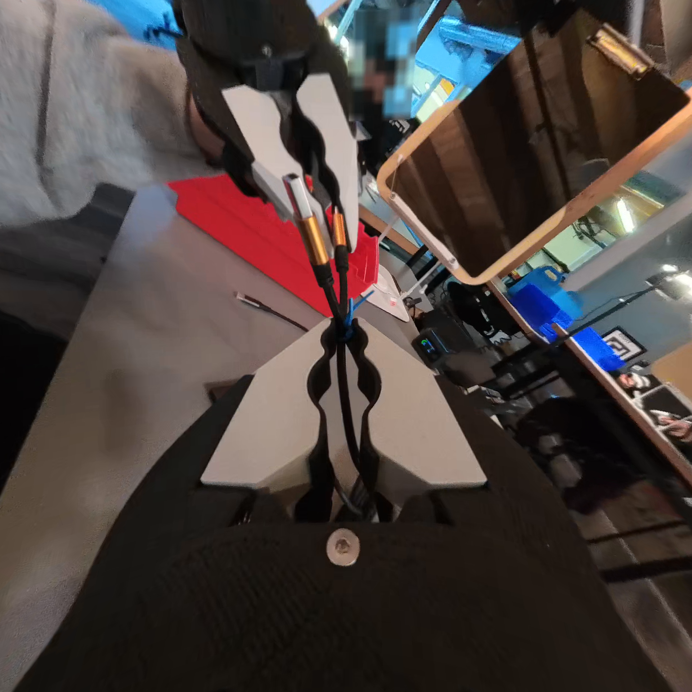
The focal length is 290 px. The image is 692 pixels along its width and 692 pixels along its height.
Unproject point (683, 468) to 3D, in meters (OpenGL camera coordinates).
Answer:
(1.306, -0.472, -1.123)

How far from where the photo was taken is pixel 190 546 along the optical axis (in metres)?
0.053

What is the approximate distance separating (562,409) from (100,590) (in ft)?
6.910

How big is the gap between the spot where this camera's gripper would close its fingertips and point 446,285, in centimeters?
311.8

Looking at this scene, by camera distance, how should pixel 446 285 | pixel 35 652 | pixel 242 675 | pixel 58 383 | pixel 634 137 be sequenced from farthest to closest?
pixel 446 285 > pixel 634 137 > pixel 58 383 > pixel 35 652 > pixel 242 675

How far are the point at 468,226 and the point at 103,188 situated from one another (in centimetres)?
116.9

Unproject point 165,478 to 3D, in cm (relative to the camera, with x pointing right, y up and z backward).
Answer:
(-4.1, -3.0, -6.5)

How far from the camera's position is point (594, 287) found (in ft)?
11.054

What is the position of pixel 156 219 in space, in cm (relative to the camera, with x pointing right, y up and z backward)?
(-23.6, 15.8, -36.2)

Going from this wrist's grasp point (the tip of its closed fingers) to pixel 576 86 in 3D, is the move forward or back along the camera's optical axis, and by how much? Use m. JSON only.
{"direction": "forward", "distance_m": 0.372}

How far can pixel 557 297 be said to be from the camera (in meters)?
1.957

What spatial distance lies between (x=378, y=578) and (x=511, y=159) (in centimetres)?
72.4

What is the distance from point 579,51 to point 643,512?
149.53 inches

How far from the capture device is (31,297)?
2.680ft

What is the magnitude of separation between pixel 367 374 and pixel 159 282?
0.980 ft

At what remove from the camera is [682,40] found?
208.1 centimetres

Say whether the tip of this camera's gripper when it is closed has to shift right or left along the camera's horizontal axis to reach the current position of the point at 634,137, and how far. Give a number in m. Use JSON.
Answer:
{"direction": "right", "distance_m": 0.504}

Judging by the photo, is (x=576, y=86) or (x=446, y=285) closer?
(x=576, y=86)

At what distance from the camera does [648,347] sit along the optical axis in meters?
2.895

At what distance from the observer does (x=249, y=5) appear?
0.158 meters

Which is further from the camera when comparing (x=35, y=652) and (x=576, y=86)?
(x=576, y=86)

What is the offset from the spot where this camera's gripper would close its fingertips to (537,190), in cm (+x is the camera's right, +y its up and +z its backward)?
(36.5, 28.3, -40.0)

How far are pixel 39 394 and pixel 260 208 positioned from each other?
0.940 ft

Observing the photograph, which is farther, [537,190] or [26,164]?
[537,190]

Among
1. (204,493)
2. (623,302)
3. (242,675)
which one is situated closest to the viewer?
(242,675)

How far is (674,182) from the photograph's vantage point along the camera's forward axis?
2.979 metres

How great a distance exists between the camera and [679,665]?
200.8 cm
